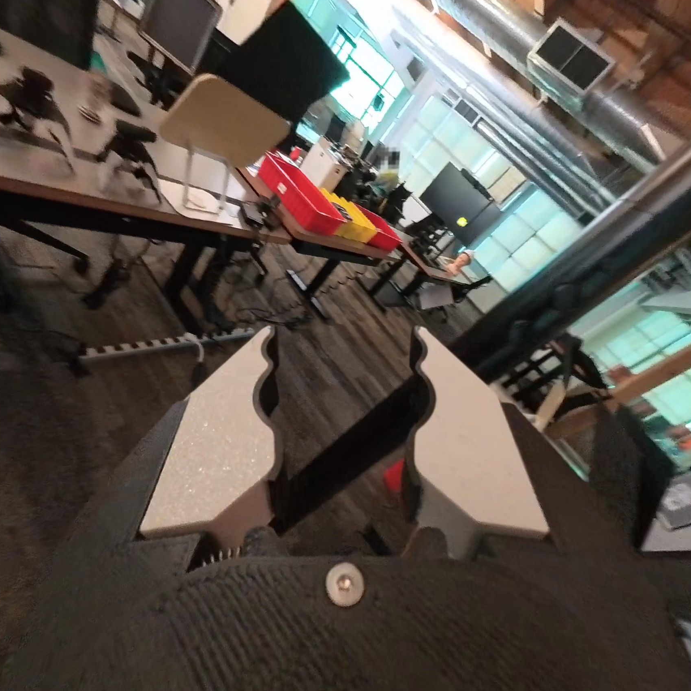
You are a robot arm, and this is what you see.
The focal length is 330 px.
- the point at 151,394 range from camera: 1.333 m
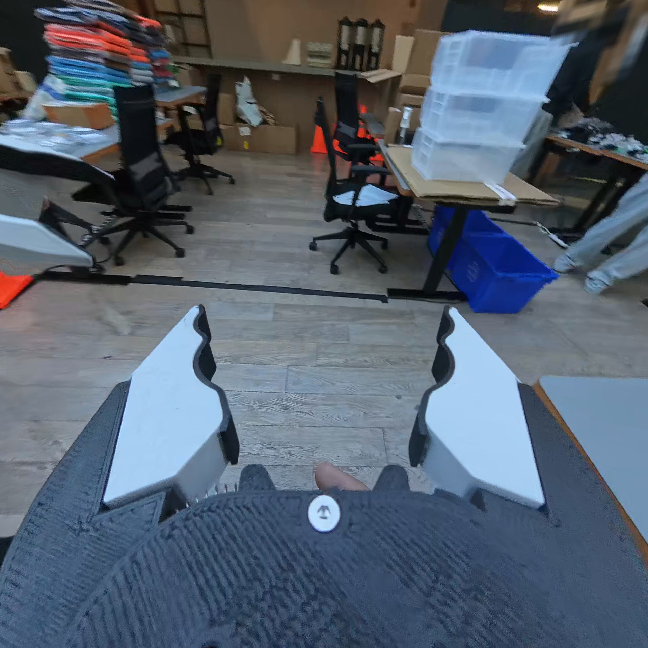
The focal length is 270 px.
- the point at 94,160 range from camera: 1.390 m
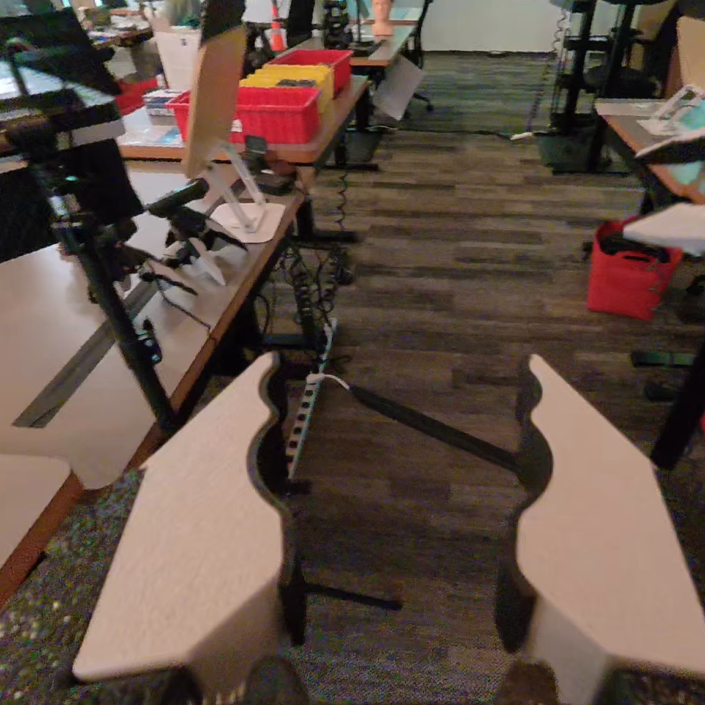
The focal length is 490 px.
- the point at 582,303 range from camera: 2.247 m
